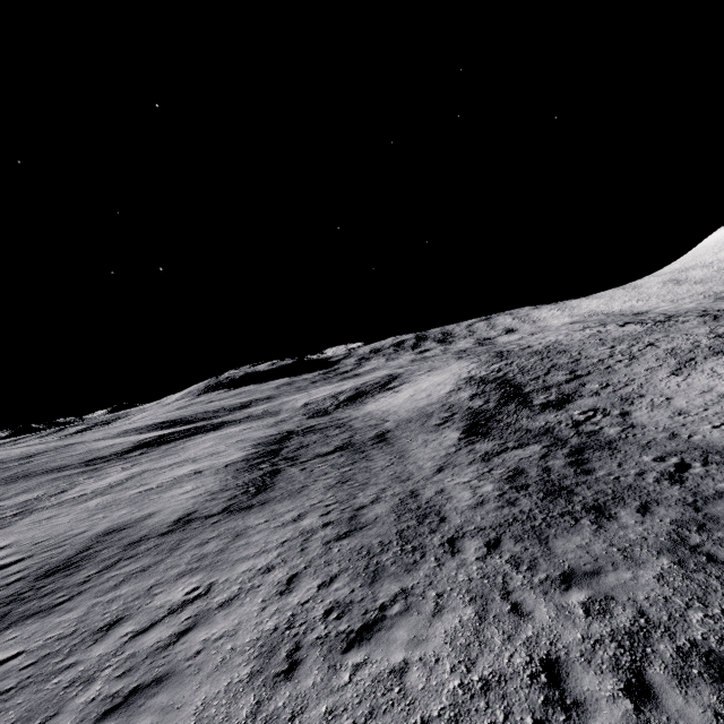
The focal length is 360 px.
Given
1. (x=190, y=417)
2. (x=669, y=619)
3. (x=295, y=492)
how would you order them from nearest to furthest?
(x=669, y=619), (x=295, y=492), (x=190, y=417)

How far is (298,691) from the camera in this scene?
5.70 meters

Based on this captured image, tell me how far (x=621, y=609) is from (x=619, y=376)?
24157 millimetres

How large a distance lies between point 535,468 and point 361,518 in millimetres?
6950

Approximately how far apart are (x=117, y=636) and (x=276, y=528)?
486 cm

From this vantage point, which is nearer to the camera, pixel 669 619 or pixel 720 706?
pixel 720 706

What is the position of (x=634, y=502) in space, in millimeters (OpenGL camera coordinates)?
(7404, -3833, -9852)

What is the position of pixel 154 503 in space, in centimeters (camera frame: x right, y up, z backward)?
(-995, -680, -1734)

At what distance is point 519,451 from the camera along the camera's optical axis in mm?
16125

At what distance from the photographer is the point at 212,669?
21.3 ft

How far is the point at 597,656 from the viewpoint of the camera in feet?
17.6

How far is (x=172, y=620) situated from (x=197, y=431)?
37061 millimetres

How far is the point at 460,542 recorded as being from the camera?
924cm

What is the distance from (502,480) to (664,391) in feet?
47.7

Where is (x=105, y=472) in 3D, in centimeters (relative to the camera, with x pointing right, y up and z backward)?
(-1980, -852, -2797)

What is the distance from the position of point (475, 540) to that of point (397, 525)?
2428 mm

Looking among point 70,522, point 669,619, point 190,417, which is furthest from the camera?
point 190,417

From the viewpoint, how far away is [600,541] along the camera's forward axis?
8.29m

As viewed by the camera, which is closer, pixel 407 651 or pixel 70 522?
pixel 407 651

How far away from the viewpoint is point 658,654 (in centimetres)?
525

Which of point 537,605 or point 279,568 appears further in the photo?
point 279,568

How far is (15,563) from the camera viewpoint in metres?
13.4

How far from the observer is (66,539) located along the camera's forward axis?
49.2 feet
